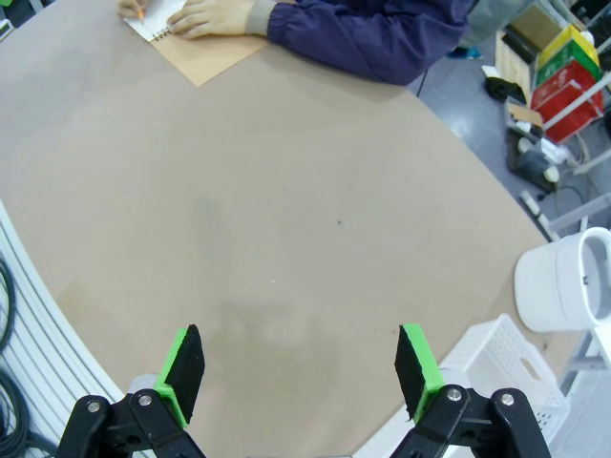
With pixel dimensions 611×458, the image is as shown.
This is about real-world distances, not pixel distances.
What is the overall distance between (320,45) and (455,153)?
0.264 metres

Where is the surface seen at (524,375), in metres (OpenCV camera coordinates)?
(0.305, 0.193, 0.388)

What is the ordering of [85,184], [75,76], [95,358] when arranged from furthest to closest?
[75,76]
[85,184]
[95,358]

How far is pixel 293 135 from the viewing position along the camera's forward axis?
459mm

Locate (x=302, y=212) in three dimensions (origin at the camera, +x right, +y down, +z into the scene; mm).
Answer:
(-4, -31, 434)

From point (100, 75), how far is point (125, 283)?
33.5 centimetres

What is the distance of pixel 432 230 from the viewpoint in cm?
45.7

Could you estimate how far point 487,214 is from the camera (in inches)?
18.91

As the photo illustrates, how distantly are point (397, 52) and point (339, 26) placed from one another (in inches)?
3.61

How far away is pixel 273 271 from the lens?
0.410m

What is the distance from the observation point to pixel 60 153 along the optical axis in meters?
0.401

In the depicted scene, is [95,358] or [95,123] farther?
[95,123]

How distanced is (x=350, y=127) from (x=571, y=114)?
189.8 cm

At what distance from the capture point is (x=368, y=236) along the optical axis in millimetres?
440

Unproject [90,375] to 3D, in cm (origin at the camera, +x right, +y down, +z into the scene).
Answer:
(-28.8, 18.5, 37.5)

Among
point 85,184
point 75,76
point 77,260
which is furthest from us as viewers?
point 75,76

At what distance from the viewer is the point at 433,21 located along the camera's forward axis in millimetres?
427

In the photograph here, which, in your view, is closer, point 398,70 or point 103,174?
point 103,174

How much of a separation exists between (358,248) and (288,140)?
0.172 m

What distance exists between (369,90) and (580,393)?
1.659 metres

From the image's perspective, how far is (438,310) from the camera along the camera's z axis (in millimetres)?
430

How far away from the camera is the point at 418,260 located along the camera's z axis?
0.443 meters

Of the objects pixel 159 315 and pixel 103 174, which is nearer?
pixel 159 315
